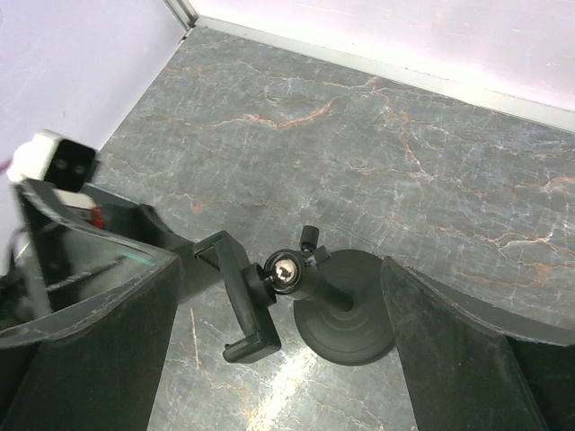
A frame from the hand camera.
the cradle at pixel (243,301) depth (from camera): 187 mm
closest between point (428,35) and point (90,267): point (90,267)
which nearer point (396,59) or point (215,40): point (396,59)
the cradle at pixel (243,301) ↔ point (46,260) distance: 126 mm
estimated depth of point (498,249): 322 mm
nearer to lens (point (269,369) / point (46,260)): point (46,260)
